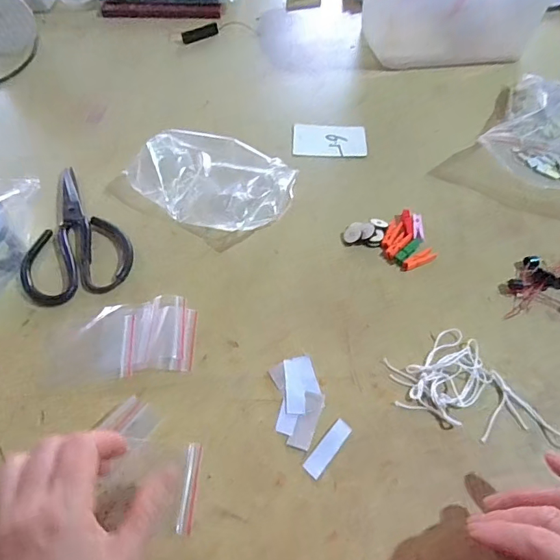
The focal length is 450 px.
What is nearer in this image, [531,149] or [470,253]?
[470,253]

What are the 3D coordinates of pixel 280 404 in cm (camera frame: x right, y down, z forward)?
(0.0, 10.1, 36.4)

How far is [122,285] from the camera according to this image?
43.4cm

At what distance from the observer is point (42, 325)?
41.0 cm

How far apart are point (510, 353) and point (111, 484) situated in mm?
343

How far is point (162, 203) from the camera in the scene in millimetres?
485

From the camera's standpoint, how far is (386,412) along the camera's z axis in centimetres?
36.1

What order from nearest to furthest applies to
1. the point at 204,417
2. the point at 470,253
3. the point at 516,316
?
1. the point at 204,417
2. the point at 516,316
3. the point at 470,253

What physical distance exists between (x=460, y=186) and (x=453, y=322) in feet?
0.623

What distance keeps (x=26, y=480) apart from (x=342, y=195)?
0.390 m

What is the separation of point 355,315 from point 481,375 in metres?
0.117

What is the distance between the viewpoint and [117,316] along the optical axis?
16.23 inches

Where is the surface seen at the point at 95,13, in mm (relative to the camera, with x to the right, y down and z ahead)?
(-314, -452, 763)

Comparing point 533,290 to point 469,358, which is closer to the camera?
point 469,358

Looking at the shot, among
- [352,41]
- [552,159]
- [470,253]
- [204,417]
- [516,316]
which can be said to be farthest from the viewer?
[352,41]

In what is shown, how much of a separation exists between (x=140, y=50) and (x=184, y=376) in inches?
21.95

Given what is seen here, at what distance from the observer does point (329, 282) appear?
0.435m

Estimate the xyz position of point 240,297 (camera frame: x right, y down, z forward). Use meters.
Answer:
(-0.037, 0.017, 0.428)

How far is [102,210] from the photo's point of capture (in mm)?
488

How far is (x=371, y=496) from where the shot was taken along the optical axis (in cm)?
32.6

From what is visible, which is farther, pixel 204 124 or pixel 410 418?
pixel 204 124

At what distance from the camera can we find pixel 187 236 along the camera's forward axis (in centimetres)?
46.9

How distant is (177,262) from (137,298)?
5.3cm
